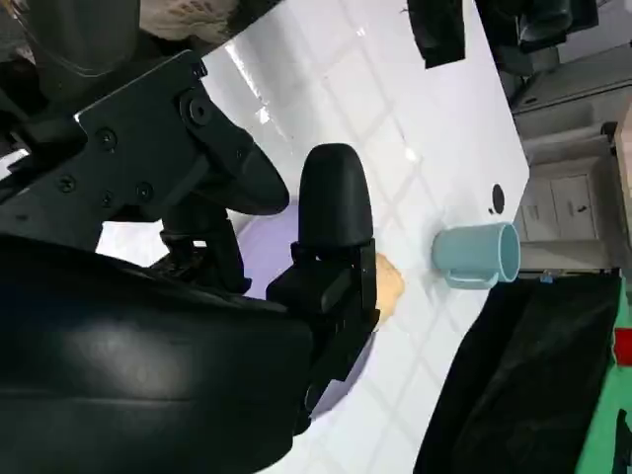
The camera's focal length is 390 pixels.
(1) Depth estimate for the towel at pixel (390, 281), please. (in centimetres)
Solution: approximately 40.9 cm
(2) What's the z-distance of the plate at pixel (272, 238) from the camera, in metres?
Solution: approximately 0.352 m
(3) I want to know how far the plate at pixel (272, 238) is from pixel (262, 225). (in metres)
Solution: approximately 0.017 m
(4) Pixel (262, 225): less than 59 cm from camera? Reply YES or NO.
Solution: YES
